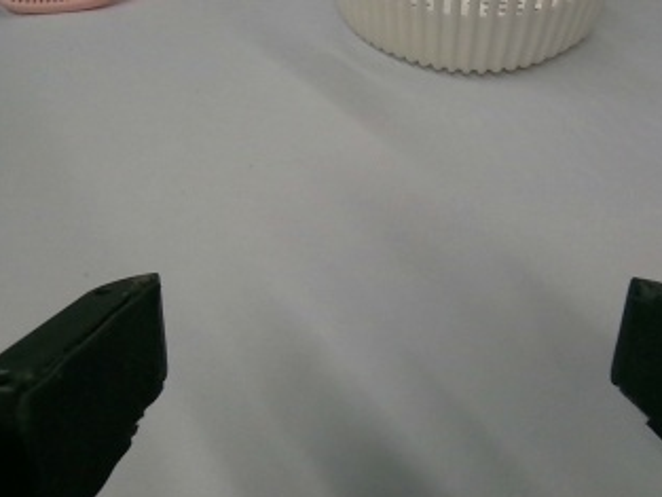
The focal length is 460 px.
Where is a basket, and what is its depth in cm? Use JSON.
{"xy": [470, 32], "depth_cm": 20.7}
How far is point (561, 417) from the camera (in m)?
0.136
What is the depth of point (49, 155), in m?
0.232
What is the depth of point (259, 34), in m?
0.273
